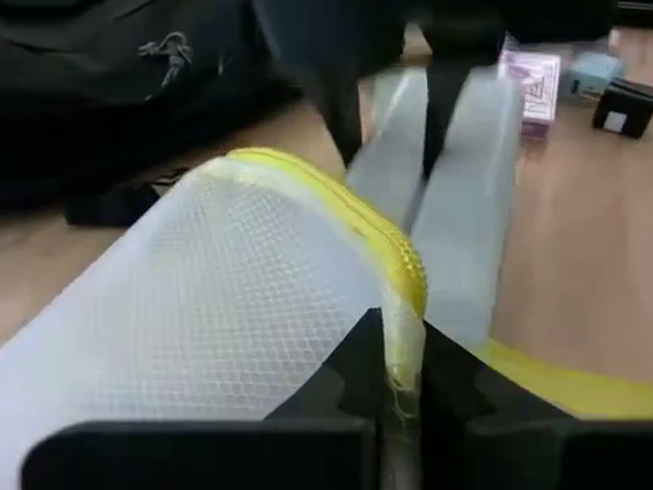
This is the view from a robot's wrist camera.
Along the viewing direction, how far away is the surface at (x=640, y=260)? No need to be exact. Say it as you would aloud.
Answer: Ten inches.
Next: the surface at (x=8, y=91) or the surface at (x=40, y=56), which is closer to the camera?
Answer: The surface at (x=8, y=91).
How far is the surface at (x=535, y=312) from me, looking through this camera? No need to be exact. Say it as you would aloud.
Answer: Nine inches.
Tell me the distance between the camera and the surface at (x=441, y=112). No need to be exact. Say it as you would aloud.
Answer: Eight inches.
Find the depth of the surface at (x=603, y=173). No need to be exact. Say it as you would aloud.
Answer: Twelve inches.
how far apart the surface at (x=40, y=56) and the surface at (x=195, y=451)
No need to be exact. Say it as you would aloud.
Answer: Eighteen inches.
